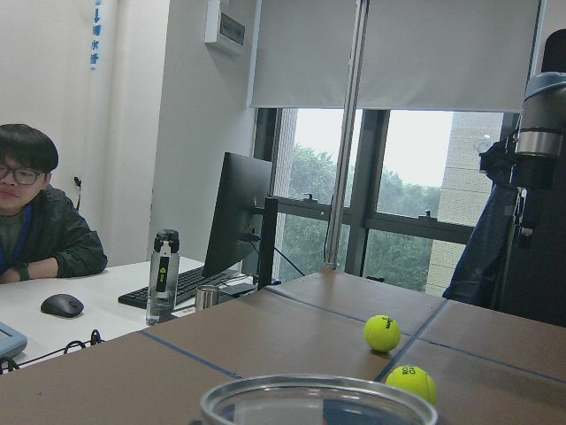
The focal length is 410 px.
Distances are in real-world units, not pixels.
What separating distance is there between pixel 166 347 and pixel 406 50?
2289 millimetres

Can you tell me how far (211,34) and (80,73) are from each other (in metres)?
0.836

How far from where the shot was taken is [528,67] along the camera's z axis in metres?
2.149

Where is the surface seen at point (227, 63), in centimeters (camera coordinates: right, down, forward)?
(-37.0, -100.6, 273.3)

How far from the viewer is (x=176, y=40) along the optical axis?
2.330 m

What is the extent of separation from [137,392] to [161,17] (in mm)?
2215

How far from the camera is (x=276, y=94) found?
288.7 centimetres

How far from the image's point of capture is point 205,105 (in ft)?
8.560

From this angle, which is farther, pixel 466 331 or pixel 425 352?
pixel 466 331

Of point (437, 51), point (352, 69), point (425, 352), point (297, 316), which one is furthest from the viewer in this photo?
point (437, 51)

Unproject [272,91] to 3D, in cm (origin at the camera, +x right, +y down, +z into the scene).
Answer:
(-7.5, -86.9, 290.1)

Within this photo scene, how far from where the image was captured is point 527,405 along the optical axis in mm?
639

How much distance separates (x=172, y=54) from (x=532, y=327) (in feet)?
7.066

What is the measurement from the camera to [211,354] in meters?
0.685

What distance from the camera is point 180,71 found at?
238.8cm

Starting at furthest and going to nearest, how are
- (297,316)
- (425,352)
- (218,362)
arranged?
(297,316)
(425,352)
(218,362)

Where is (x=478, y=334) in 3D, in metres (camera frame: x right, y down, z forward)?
(0.448, 0.274, 0.943)

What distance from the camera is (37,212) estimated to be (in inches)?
51.93

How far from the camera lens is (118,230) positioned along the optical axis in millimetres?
2467

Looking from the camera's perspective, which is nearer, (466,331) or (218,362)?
(218,362)

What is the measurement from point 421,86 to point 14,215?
2120 millimetres

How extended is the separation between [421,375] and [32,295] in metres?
1.044

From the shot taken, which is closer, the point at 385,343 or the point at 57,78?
the point at 385,343
